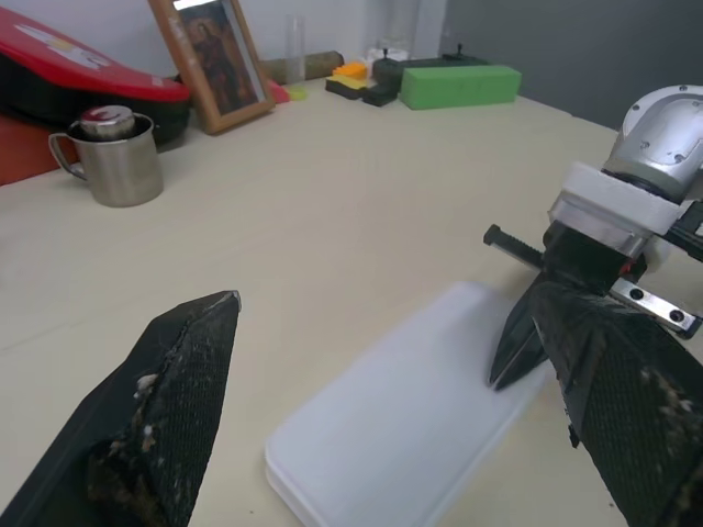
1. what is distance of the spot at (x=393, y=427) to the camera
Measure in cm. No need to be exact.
28 cm.
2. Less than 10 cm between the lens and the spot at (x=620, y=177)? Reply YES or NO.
NO.
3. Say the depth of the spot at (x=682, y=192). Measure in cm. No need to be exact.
24 cm.
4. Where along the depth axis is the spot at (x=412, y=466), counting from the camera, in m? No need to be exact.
0.26 m.
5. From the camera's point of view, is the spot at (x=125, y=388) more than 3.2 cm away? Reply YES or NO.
YES.
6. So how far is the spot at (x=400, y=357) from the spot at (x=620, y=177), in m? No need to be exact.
0.18 m.
